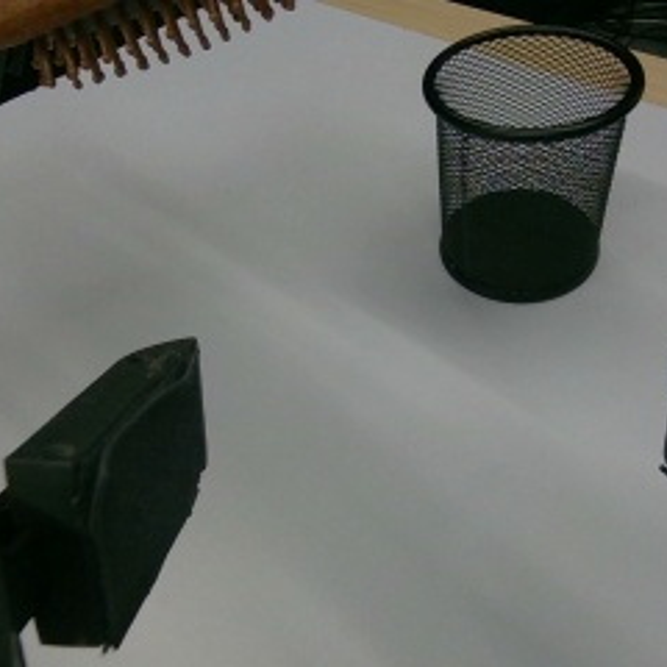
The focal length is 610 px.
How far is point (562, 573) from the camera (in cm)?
21.7
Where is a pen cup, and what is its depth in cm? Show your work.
Location: (532, 87)
Edge pixels: (436, 138), (611, 185)
Span in pixels = sqrt((611 - 436)**2 + (185 - 138)**2) = 181 px
True span ~ 7.8 cm
Depth = focal length * true span / span in pixels = 610 * 7.8 / 181 = 26.3 cm
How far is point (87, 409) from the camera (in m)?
0.07
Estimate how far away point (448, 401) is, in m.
0.27
